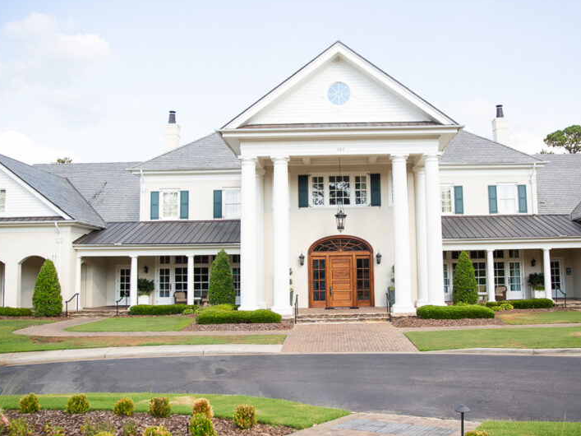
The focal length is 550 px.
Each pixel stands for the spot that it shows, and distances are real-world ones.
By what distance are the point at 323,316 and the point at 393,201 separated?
577cm

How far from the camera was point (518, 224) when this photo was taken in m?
27.1

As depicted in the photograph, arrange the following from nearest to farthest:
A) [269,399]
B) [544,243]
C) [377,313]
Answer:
[269,399] → [377,313] → [544,243]

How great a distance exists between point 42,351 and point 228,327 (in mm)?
6149

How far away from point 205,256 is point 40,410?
20630mm

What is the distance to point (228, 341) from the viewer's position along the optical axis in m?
16.9

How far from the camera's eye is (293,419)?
7.61 meters

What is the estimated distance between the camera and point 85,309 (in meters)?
27.2

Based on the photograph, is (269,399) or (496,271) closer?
(269,399)

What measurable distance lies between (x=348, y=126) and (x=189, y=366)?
40.2ft

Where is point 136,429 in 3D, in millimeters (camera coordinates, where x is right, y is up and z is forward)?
(-1949, -2699, 7140)

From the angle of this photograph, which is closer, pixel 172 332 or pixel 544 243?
pixel 172 332

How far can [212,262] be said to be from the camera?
27266 millimetres

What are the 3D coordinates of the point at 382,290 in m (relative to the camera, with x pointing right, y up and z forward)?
(4.16, -3.27, 24.42)

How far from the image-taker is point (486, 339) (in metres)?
15.7

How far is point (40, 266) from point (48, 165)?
9.51 metres

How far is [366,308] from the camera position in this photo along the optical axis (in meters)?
23.7

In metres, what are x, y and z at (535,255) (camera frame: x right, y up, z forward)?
(12.82, -1.96, 27.81)

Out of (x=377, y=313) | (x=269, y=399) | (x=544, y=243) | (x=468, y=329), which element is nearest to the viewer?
(x=269, y=399)

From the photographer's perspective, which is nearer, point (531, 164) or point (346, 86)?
point (346, 86)

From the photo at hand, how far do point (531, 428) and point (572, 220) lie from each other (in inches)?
956

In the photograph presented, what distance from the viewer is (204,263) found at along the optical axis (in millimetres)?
28926

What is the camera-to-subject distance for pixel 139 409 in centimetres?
833
